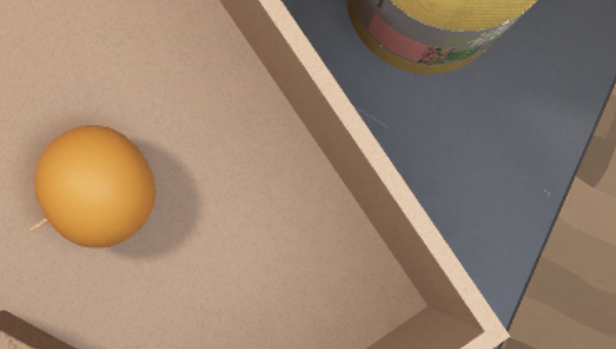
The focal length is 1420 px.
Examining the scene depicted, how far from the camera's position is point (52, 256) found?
0.750 metres

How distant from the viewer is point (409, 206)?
0.537 meters

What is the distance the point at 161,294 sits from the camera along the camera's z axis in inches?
29.53

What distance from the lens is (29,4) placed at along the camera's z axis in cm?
75.6

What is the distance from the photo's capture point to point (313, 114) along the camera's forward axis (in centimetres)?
65.1

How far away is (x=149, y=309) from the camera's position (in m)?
0.749

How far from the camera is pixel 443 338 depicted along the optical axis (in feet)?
1.948
